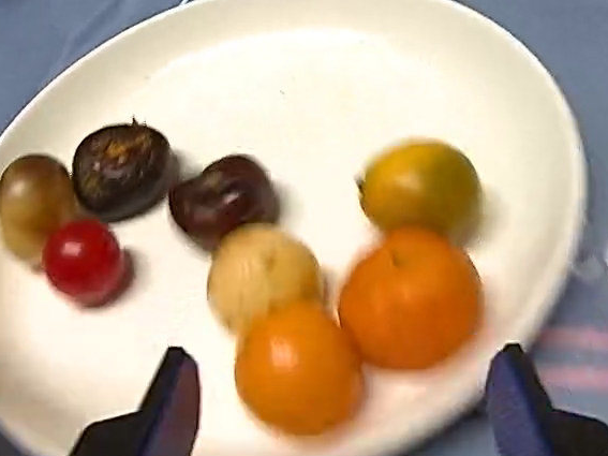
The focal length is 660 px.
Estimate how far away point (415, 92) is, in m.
0.29
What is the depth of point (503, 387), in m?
0.11
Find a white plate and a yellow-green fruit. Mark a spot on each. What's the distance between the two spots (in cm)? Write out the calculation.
White plate: pixel (306, 76), depth ≈ 31.1 cm
Yellow-green fruit: pixel (419, 184), depth ≈ 21.4 cm
Offset in the image plane ≈ 6.8 cm
Depth offset = 31.1 − 21.4 = 9.7 cm
Total distance = √(offset in the image plane² + depth offset²) = √(6.8² + 9.7²) = 11.8 cm
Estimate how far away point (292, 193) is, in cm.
26.7
